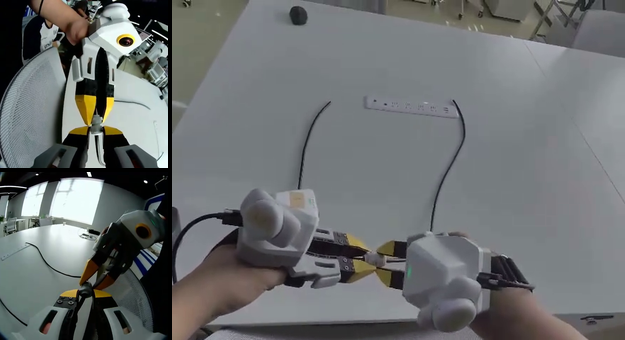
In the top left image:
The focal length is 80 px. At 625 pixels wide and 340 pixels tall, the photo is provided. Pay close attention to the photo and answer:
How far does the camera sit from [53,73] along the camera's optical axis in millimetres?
268

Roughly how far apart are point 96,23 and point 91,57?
57 mm

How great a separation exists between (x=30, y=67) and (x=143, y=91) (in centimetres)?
72.6

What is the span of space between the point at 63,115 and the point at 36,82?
143 millimetres

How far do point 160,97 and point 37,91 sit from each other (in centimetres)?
109.6

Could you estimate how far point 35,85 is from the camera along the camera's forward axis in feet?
0.615

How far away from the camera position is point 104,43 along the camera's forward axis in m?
0.106

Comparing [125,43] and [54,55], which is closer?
[125,43]

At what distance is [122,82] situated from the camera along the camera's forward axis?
491mm

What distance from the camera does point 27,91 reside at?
159mm

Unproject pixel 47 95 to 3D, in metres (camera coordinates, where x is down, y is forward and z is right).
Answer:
(0.034, 0.237, -0.119)

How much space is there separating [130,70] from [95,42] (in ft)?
9.376

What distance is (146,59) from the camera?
8.217 feet

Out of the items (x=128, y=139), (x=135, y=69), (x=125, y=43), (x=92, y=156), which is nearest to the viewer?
(x=125, y=43)

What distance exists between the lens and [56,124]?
0.239 metres

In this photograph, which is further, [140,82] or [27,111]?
[140,82]

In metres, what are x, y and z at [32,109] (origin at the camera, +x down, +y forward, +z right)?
(0.063, 0.167, -0.136)

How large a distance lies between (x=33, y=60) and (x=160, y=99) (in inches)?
44.25

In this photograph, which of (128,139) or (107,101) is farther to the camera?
(128,139)

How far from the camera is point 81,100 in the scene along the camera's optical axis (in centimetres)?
10.3

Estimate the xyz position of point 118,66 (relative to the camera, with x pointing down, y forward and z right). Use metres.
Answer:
(-0.177, 0.705, 0.328)

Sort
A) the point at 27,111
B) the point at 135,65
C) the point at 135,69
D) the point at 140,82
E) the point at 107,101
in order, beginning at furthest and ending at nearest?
the point at 135,65 → the point at 135,69 → the point at 140,82 → the point at 27,111 → the point at 107,101

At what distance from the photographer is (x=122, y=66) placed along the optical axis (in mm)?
2372
